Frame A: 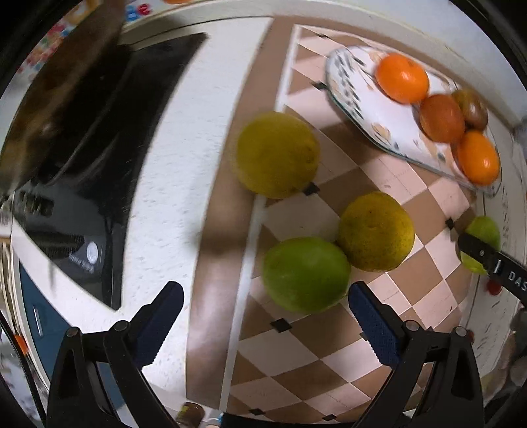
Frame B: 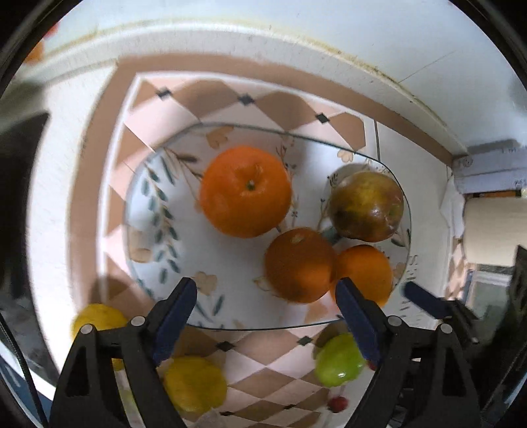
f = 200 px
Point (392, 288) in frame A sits 15.1cm from the camera.
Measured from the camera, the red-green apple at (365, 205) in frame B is 13.4cm away.
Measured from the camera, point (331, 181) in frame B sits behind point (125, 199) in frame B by 3.7cm.
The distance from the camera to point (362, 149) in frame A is 16.5cm.
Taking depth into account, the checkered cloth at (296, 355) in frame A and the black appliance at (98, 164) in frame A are 31.4cm apart.
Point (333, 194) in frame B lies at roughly 15.6cm from the camera.
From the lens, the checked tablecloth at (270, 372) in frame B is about 17.8cm away.
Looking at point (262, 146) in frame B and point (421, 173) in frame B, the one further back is point (421, 173) in frame B.
